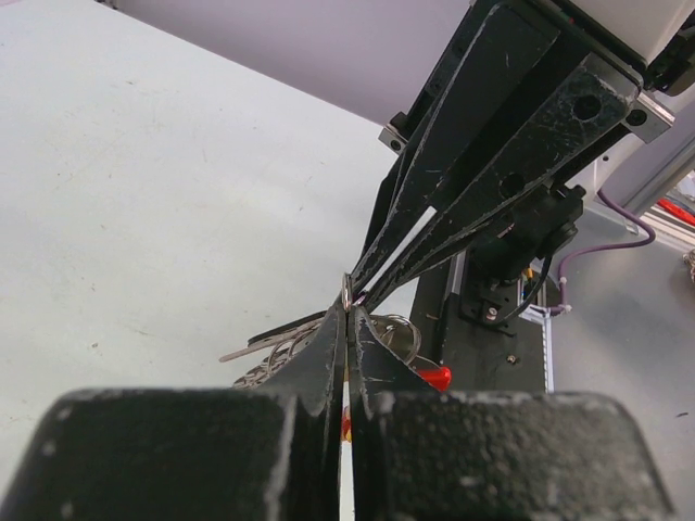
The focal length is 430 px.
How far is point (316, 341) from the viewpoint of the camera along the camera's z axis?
10.9cm

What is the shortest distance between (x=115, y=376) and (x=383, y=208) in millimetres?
272

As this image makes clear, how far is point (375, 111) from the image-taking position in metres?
0.768

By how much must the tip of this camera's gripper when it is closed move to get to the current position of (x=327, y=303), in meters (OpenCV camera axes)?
(-0.023, 0.023, 0.293)

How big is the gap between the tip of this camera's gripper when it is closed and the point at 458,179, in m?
0.064

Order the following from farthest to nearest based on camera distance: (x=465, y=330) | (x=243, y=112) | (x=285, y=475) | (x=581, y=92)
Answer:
(x=243, y=112) > (x=465, y=330) > (x=581, y=92) > (x=285, y=475)

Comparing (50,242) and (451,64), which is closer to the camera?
(451,64)

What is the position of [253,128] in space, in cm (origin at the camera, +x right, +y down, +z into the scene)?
(-13.9, -19.2, 60.1)

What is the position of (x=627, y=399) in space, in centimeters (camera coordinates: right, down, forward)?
(31.1, 15.3, 47.3)

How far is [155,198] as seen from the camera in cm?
46.7

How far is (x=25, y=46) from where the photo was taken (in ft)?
1.872

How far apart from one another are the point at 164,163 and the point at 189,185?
0.046 metres

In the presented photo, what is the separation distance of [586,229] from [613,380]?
11.18 inches

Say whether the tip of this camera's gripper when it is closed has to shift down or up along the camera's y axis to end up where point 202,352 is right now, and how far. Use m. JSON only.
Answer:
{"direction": "down", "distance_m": 0.059}

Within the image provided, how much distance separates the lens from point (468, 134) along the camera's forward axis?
148 millimetres

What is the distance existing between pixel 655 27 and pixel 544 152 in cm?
4.4

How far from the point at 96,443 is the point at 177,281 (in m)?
0.402

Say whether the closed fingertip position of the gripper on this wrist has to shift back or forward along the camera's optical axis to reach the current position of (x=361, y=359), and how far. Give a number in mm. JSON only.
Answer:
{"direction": "back", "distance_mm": 54}

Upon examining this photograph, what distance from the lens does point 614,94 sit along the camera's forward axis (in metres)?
0.129

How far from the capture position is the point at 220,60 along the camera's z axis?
0.698 metres

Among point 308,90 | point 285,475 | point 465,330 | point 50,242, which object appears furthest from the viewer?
point 308,90

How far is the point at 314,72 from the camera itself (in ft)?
2.456

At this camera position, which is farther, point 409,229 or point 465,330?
point 465,330

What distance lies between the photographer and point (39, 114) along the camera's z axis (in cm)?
49.7

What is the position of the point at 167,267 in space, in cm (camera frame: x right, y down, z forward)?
(-18.0, 0.4, 41.4)

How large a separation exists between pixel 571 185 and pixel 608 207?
1.326ft

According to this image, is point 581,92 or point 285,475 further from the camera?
point 581,92
